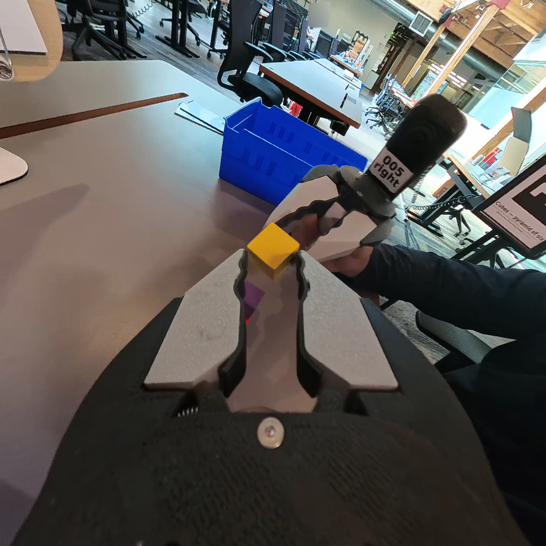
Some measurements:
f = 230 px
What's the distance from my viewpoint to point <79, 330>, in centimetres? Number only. 20.2
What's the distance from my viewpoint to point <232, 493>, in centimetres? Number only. 4.1
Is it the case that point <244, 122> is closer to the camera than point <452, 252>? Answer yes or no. Yes.
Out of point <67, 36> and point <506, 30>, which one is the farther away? point <506, 30>
